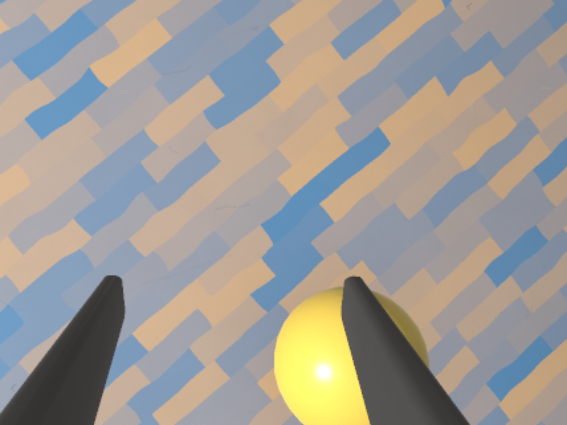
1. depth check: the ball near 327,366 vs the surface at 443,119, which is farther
The surface at 443,119 sits farther back.
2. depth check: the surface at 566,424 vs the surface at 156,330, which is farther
The surface at 566,424 sits farther back.
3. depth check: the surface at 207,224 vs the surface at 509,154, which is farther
The surface at 509,154 sits farther back.
